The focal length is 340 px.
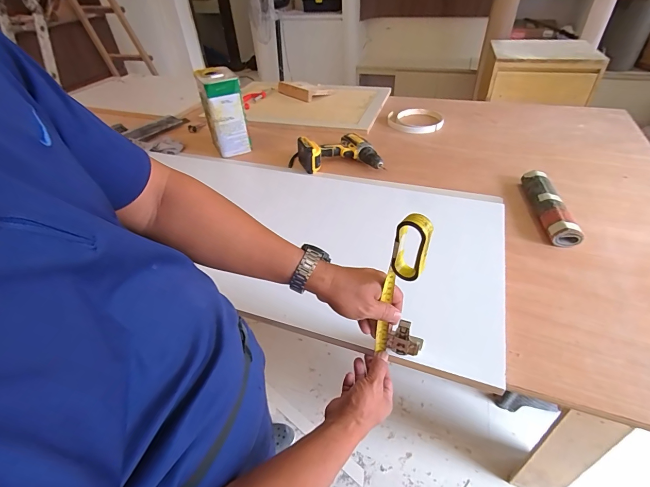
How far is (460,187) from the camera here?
0.90 m

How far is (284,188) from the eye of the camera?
3.326ft

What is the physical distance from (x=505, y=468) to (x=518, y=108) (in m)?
1.22

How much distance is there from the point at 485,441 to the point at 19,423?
1.31 metres

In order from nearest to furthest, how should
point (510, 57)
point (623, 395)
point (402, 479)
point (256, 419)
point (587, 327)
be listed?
point (256, 419), point (623, 395), point (587, 327), point (402, 479), point (510, 57)

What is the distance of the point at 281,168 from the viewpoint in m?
1.01

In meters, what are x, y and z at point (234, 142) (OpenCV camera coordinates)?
(-0.290, -0.323, 1.093)

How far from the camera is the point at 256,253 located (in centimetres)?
41.2

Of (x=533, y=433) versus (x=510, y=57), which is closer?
(x=533, y=433)

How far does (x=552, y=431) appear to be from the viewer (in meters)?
0.81

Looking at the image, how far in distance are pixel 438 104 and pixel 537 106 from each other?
0.35 m

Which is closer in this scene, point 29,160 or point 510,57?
point 29,160

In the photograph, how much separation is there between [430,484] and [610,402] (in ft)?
2.55

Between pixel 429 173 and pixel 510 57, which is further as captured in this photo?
pixel 510 57

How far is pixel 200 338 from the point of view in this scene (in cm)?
30.8

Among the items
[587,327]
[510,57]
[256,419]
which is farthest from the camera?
[510,57]

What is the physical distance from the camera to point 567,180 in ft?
2.87

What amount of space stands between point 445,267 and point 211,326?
0.50 m

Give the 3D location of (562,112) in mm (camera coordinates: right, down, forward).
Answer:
(826, -456, 1197)

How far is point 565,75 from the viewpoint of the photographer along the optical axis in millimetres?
1492

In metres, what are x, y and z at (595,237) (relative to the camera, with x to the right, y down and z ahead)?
(0.561, -0.012, 0.712)

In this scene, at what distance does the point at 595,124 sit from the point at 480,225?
2.401 ft

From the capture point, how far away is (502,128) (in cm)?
116.1
